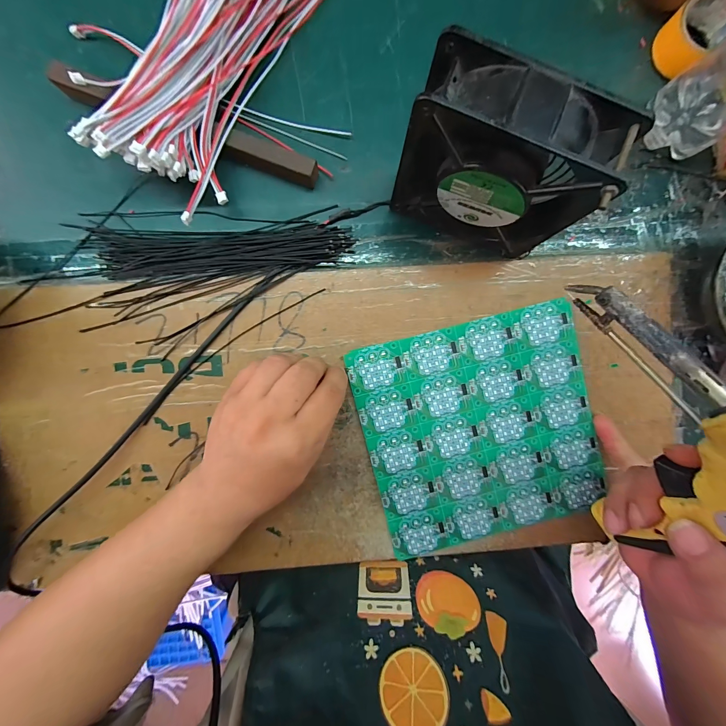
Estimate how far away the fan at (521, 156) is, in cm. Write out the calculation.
Edge pixels: (414, 101), (624, 192)
Real size ~ 15.8 cm
Size in pixels = sqrt((624 - 414)**2 + (192 - 101)**2) = 229 px
Focal length ~ 310 px
Depth = focal length * real size / size in pixels = 310 * 15.8 / 229 = 21.4 cm
